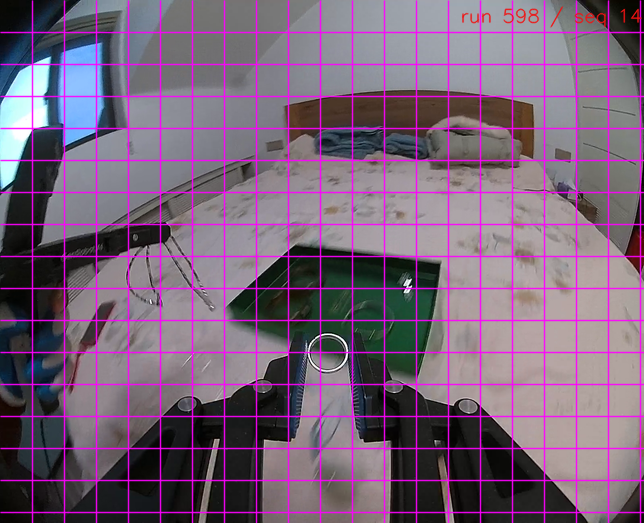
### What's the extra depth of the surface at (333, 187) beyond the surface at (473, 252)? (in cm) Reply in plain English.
Approximately 54.3 cm.

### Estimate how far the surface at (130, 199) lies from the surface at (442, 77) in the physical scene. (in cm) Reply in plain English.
213.0 cm or so.

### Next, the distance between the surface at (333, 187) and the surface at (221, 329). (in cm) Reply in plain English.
Straight line: 80.1 cm.

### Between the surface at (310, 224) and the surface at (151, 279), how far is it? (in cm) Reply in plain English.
About 47.5 cm apart.

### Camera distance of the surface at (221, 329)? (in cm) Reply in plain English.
Roughly 37.8 cm from the viewpoint.

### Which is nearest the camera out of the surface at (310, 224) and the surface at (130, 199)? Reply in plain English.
It's the surface at (310, 224).

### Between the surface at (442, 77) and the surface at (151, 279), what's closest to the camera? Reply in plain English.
That would be the surface at (151, 279).

